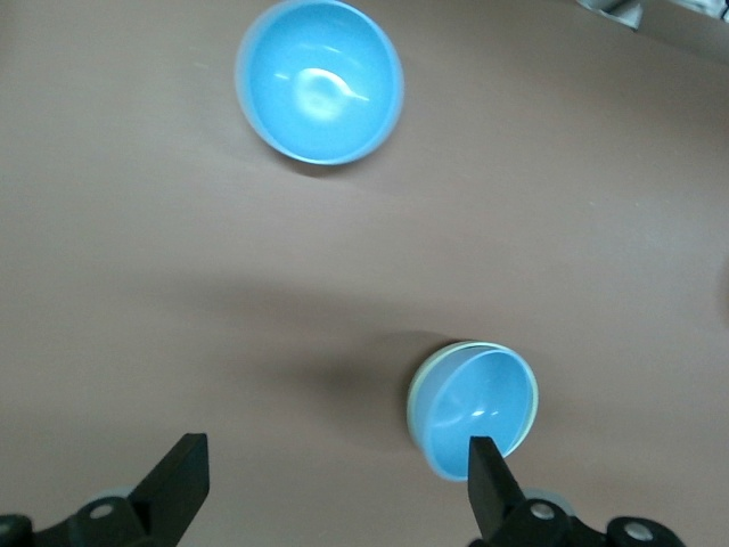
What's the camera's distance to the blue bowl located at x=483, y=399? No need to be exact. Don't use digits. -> Forty-seven centimetres
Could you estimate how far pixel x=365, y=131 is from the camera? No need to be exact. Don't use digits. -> Forty centimetres
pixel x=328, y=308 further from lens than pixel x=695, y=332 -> No
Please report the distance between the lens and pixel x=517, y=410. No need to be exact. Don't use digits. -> Forty-five centimetres
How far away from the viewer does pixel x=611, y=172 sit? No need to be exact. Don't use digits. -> Forty-eight centimetres
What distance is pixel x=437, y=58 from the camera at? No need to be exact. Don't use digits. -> Forty-three centimetres
